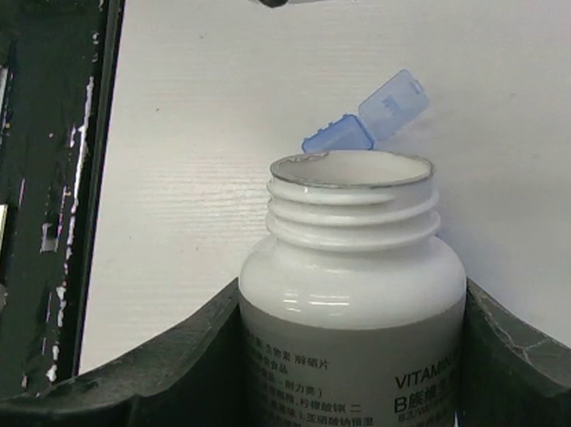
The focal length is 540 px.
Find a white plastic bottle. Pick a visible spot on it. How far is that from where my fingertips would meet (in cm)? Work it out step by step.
Where the fingertips would meet: pixel (354, 284), depth: about 14.9 cm
White plastic bottle: pixel (353, 291), depth: about 9.9 cm
Forward = object depth - fingertip depth = 9.9 - 14.9 = -5.0 cm
Right of the fingertips: about 0.0 cm
Down from the fingertips: about -0.4 cm
Straight-line distance = sqrt(forward^2 + right^2 + down^2) = sqrt((-5.0)^2 + 0.0^2 + (-0.4)^2) = 5.0 cm
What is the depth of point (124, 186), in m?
0.35
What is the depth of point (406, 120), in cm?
31.4
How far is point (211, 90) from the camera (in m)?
0.36
